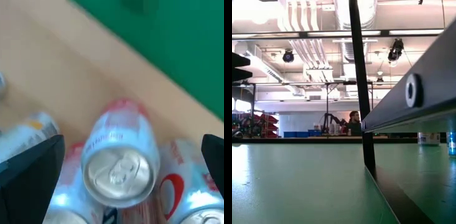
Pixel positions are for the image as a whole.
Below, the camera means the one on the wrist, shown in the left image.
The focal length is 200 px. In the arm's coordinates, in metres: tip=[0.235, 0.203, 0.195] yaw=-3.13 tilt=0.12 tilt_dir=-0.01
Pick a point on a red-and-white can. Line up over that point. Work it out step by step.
Red-and-white can: pixel (120, 163)
Where the gripper would land: (143, 84)
Gap right in the picture ~ -0.013 m
Gap up in the picture ~ -0.032 m
Picture right, in the arm's axes = (cos(yaw), sin(yaw)) = (cos(-3.13), sin(-3.13)) = (-1.000, -0.012)
Picture up, in the arm's axes = (-sin(yaw), cos(yaw)) = (0.012, -1.000)
Move = gap right * picture right + gap up * picture up = -0.013 * (-1.000, -0.012) + (-0.032) * (0.012, -1.000) = (0.013, 0.032) m
Goal = tip + move = (0.235, 0.203) + (0.013, 0.032) = (0.248, 0.235) m
Length of the move = sqrt(0.013**2 + 0.032**2) = 0.035 m
Lined up before the move (within 0.02 m)? 0.035 >= 0.02, so no
